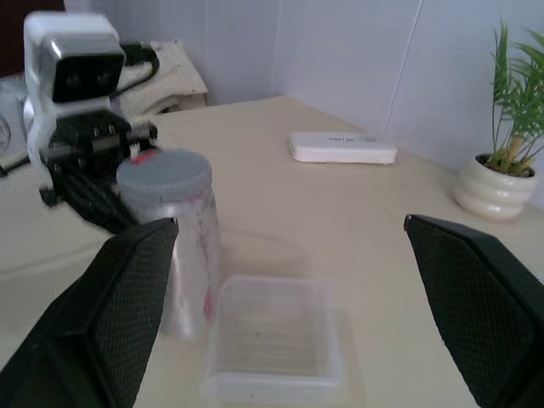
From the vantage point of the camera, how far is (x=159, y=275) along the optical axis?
0.290ft

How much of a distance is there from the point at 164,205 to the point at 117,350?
0.433 ft

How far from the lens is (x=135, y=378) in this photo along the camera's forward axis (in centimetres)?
7.1

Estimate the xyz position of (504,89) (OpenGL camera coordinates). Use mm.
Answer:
(322, 154, -456)

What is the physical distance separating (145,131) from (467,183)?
0.48 metres

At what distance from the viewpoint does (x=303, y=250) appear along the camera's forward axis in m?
0.41

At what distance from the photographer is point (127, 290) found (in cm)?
6.8

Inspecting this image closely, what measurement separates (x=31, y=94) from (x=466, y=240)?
0.828 feet

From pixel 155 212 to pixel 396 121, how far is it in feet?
2.17

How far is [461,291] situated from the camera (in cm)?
7.5

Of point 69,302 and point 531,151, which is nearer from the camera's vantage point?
point 69,302

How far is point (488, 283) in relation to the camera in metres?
0.07

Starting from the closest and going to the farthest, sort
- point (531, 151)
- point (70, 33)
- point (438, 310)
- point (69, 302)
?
point (69, 302)
point (438, 310)
point (70, 33)
point (531, 151)

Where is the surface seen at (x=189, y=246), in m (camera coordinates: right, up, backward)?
(-0.049, -0.027, -0.203)

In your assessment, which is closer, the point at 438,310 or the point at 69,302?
the point at 69,302

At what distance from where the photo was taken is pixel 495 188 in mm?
497

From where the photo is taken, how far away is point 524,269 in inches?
2.60
